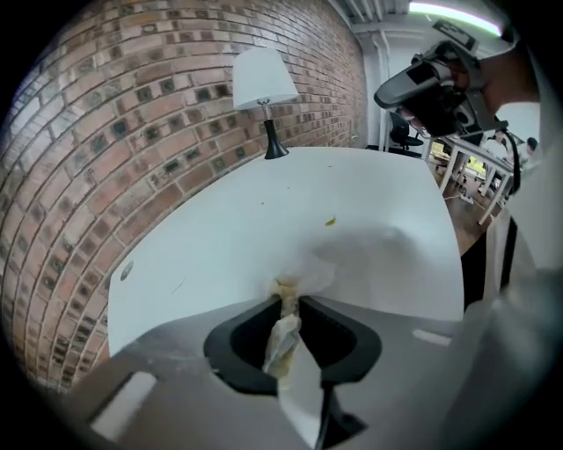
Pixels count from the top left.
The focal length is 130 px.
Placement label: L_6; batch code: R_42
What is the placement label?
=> The placement label is L_6.
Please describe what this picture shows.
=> A black gripper holds a crumpled, pale material over a white table, with a lamp beside a brick wall and another handheld device at the upper right.
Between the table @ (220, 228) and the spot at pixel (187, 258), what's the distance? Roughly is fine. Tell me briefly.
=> Around 73 millimeters.
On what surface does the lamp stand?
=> The lamp stands on a smooth white tabletop.
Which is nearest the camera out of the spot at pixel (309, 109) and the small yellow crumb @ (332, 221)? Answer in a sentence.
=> The small yellow crumb @ (332, 221) is closest.
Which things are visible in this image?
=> Lamp, white table, brick wall, gripper, crumpled pale material, handheld device, small yellow scrap
